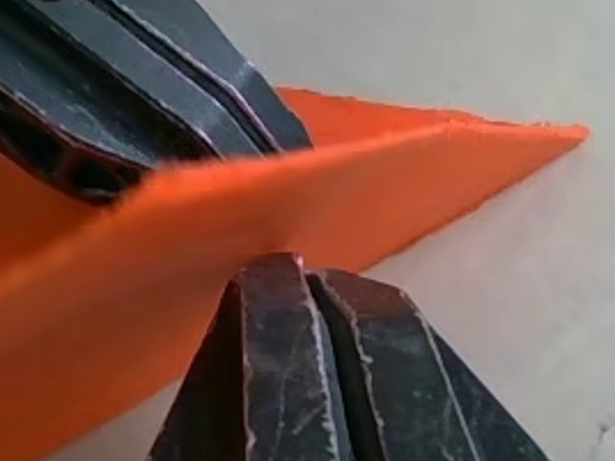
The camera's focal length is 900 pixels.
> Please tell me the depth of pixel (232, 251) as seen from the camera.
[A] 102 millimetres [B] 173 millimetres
[A]
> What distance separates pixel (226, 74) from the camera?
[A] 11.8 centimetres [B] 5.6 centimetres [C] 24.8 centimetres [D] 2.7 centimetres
[A]
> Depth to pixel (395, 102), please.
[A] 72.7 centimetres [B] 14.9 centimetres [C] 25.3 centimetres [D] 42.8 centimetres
[B]
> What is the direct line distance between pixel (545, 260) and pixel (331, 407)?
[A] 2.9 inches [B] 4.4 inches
[A]
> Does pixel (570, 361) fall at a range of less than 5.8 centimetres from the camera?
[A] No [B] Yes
[A]
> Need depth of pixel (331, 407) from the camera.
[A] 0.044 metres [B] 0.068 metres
[B]
